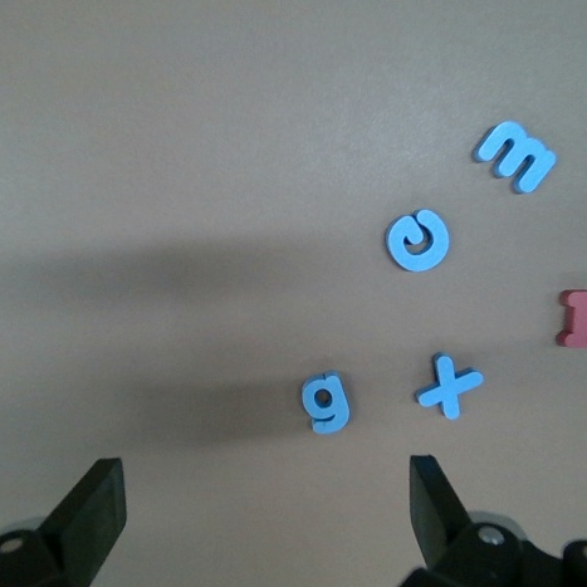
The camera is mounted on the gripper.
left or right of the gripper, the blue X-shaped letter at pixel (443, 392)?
Right, as far as I can tell.
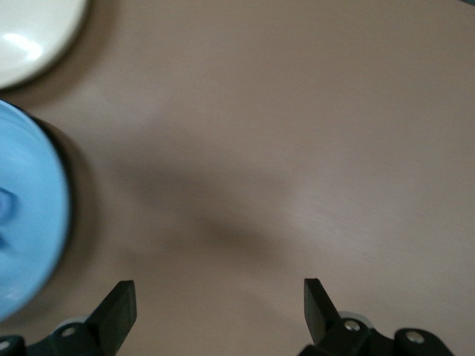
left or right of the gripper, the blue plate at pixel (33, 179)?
Left, as far as I can tell.
